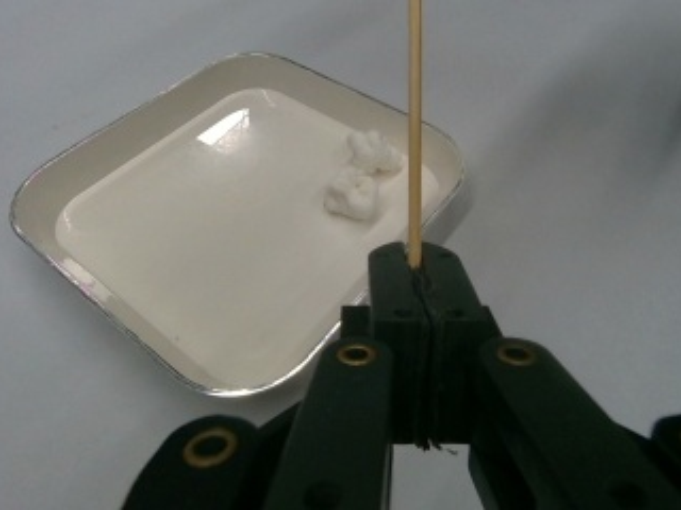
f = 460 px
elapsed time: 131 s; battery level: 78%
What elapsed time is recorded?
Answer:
The recorded elapsed time is 131 s.
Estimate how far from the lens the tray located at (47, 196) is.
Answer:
The camera sees the tray located at (47, 196) at a depth of 20.5 cm.
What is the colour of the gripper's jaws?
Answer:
Black or very dark green
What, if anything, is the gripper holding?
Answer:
The gripper is holding a thin wooden stick.
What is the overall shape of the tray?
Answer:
Square with rounded corners
